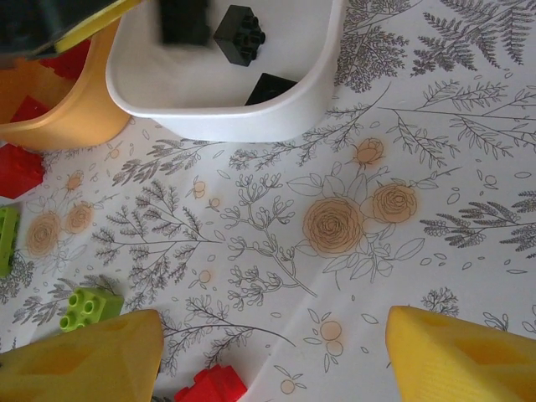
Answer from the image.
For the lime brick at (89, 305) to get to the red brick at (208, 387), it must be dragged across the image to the right.
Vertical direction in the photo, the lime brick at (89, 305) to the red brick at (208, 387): down.
